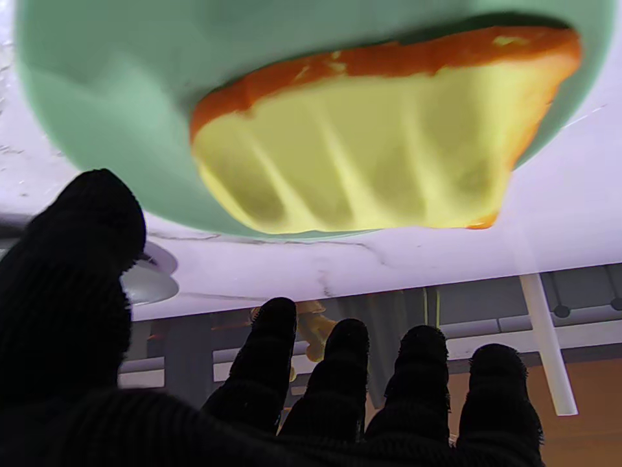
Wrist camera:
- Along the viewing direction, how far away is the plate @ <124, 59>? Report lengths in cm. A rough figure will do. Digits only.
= 11
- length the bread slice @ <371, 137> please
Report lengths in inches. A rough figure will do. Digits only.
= 5
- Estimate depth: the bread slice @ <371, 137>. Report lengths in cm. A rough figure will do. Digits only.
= 13
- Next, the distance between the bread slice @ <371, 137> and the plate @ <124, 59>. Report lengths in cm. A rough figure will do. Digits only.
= 8
